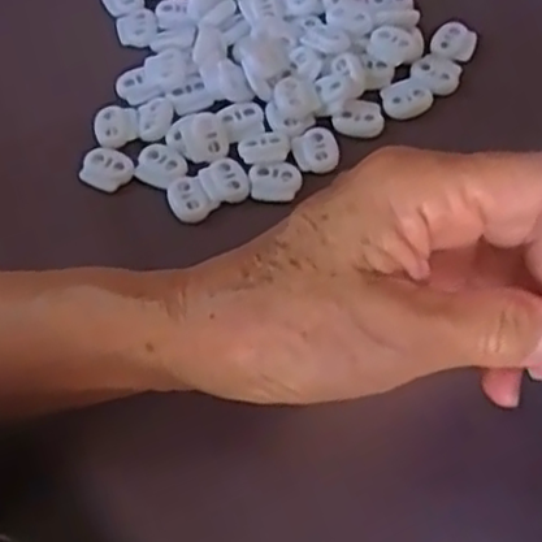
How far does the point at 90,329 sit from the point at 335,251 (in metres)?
0.077

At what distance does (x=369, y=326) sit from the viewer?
0.759 feet

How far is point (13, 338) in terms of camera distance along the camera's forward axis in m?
0.262

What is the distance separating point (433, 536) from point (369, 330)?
3.84 inches

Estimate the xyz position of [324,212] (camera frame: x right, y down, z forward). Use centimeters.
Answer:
(1.5, -1.6, 23.7)

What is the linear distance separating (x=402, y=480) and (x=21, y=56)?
0.795 m

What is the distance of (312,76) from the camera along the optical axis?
383mm

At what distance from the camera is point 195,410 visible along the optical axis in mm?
317

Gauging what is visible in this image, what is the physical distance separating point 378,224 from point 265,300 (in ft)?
0.123

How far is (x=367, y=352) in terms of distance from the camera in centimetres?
23.2

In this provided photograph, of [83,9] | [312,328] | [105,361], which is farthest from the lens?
[83,9]

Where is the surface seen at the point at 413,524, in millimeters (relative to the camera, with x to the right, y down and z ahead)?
(48, 85, 294)

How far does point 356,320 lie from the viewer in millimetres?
232

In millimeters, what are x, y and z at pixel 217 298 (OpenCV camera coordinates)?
(-15, 8, 240)

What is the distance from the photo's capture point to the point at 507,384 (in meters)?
0.269

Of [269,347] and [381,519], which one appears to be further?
[381,519]

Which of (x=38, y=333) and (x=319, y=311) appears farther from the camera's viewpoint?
(x=38, y=333)

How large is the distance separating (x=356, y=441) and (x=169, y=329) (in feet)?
0.307

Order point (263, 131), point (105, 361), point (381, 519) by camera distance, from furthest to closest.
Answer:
1. point (263, 131)
2. point (381, 519)
3. point (105, 361)

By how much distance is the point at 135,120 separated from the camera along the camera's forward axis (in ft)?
1.247

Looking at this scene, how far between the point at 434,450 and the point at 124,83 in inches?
8.38

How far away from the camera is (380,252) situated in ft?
0.777

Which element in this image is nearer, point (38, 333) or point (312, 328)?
point (312, 328)
